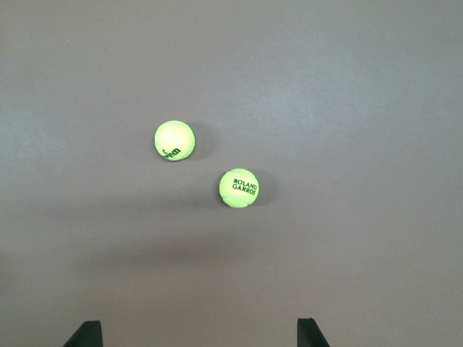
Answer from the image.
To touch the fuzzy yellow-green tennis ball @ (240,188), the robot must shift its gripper 4.4cm right, 4.2cm up and 39.4cm forward.
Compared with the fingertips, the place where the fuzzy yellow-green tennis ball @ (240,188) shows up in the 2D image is higher.
